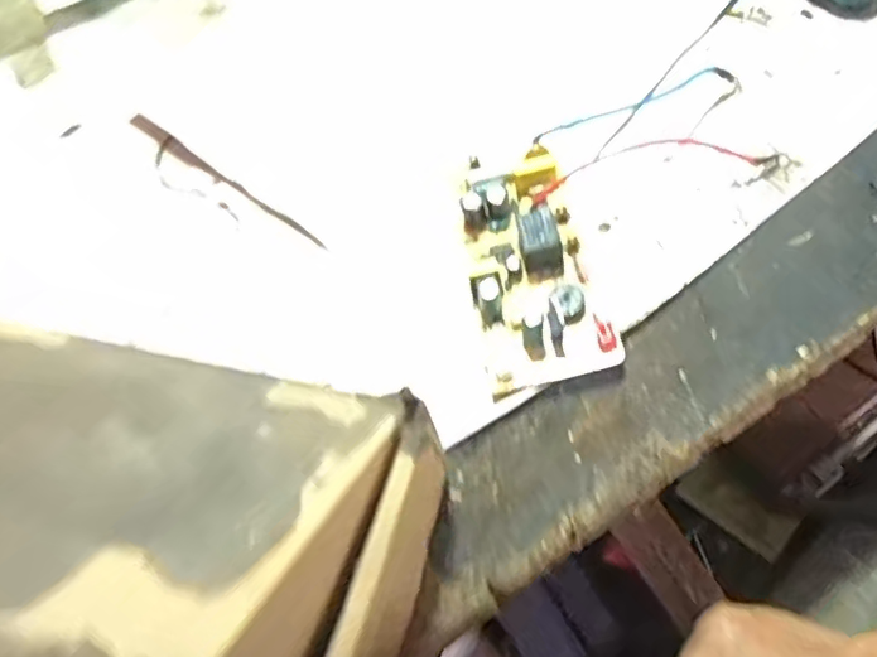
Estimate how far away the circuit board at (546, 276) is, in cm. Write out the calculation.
Edges: (475, 158), (538, 387)
True size ~ 9.2 cm
Size in pixels = sqrt((538 - 475)**2 + (387 - 158)**2) = 238 px
Focal length ~ 710 px
Distance from the camera = focal length * true size / size in pixels = 710 * 9.2 / 238 = 27.4 cm
